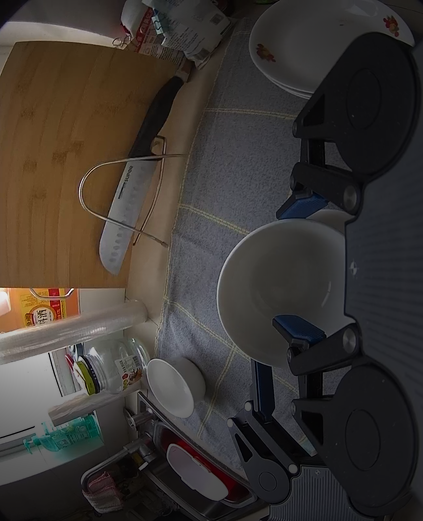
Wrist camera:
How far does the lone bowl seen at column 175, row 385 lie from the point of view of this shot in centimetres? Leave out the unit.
38.9
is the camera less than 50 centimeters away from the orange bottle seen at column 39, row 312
Yes
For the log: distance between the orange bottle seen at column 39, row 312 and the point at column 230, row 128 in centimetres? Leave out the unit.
43.1
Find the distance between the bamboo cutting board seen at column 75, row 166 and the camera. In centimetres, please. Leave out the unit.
24.7
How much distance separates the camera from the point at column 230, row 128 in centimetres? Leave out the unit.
27.2
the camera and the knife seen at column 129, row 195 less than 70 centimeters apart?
Yes
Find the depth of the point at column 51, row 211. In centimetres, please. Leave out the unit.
25.3
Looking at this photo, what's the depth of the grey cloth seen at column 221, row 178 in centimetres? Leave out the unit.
29.2
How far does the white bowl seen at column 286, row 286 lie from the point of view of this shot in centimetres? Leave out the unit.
15.6
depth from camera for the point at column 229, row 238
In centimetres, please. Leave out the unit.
29.9
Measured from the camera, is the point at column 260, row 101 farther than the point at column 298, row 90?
Yes
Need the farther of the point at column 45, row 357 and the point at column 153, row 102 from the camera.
point at column 45, row 357
